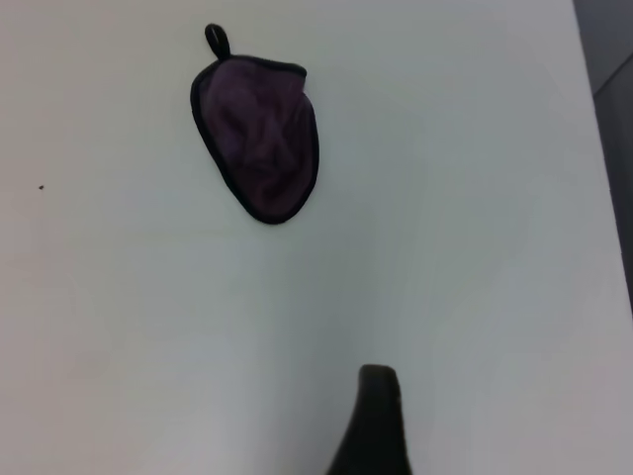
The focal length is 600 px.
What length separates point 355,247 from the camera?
529mm

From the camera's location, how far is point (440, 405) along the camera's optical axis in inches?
19.41

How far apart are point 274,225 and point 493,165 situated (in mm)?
217

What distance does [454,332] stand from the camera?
0.514m

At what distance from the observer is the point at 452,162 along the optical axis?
569 millimetres

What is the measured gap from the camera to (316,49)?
0.595 meters

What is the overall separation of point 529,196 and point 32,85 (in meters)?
0.466

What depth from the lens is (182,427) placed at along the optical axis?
18.32 inches

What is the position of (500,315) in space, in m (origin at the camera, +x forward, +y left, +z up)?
(0.524, -0.164, -0.063)

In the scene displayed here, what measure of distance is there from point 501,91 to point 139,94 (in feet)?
1.149

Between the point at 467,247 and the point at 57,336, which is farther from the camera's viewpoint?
the point at 467,247

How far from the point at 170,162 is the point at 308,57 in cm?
17.3

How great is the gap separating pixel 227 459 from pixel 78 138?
0.303 metres

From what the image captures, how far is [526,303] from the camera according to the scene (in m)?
0.530

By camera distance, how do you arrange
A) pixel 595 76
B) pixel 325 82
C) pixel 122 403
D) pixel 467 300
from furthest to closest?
pixel 595 76 > pixel 325 82 > pixel 467 300 > pixel 122 403

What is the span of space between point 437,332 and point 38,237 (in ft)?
1.124

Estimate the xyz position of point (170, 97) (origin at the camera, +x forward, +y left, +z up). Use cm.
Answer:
(55.8, 13.0, 13.4)

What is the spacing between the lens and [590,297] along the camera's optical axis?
21.22 inches

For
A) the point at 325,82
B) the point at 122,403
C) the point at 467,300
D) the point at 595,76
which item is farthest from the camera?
the point at 595,76

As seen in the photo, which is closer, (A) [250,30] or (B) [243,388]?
(B) [243,388]

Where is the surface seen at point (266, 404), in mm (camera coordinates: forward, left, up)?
(477, 35, -128)

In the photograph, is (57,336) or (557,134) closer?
(57,336)

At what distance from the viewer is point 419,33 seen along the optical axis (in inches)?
24.25
